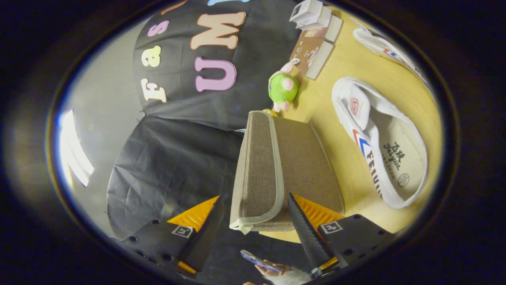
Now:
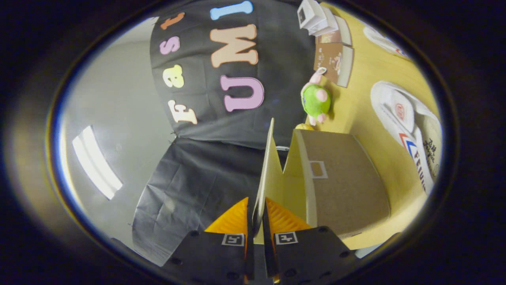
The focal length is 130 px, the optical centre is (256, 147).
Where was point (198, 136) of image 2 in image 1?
[166, 114]
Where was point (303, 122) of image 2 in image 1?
[270, 108]
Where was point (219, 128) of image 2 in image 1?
[187, 107]
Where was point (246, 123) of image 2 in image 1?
[214, 104]
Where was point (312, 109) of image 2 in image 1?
[277, 96]
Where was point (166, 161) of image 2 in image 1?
[133, 140]
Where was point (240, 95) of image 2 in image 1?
[212, 76]
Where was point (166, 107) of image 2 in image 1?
[138, 85]
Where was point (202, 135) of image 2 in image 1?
[170, 113]
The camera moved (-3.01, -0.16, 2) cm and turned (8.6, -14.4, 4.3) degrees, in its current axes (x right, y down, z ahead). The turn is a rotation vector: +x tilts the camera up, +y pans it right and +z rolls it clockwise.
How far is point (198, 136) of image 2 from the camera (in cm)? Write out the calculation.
In image 1: (166, 114)
Lens distortion: too large to triangulate
Depth ≈ 136.4 cm
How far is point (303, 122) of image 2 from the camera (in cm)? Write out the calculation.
In image 1: (270, 108)
Lens distortion: too large to triangulate
Depth ≈ 94.5 cm
